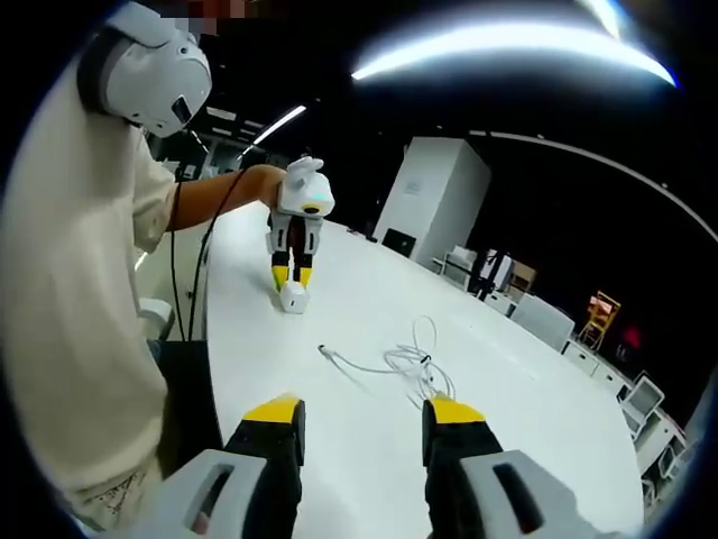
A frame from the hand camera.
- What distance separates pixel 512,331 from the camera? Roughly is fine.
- The camera sees pixel 512,331 at a depth of 80 centimeters.
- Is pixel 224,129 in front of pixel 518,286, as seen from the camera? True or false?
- False
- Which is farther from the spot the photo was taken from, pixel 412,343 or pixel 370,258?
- Between pixel 412,343 and pixel 370,258, the one lying at greater depth is pixel 370,258.
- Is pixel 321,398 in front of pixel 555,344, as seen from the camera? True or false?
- True
